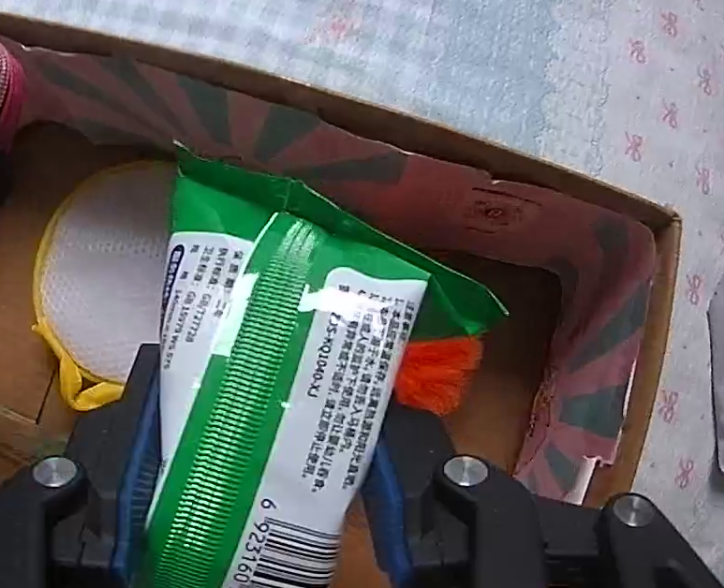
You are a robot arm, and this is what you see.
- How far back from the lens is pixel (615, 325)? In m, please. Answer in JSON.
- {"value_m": 0.198}
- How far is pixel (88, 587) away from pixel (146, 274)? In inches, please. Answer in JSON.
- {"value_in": 7.7}
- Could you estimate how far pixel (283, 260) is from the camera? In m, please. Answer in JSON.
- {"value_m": 0.101}
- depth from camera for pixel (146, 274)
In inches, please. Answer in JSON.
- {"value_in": 9.6}
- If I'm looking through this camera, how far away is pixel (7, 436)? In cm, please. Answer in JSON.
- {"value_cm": 20.4}
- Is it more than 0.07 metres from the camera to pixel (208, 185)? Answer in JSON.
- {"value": true}
